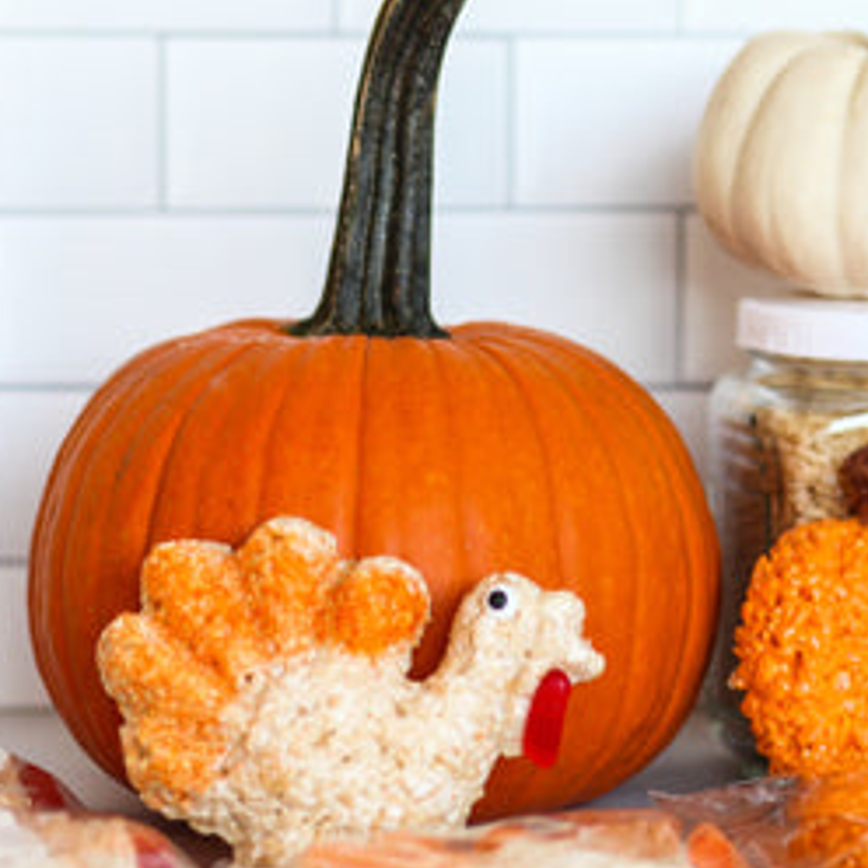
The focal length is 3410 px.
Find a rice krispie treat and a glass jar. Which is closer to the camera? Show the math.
Rice krispie treat: pixel (327, 691), depth ≈ 98.8 cm
Glass jar: pixel (859, 400), depth ≈ 111.1 cm
Compare the depths: 98.8 < 111.1
Closer to the camera: rice krispie treat
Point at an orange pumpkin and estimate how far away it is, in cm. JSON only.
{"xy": [400, 442], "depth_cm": 102.7}
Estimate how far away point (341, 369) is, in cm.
104.5
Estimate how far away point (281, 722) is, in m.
0.98
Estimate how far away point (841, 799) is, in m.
1.01
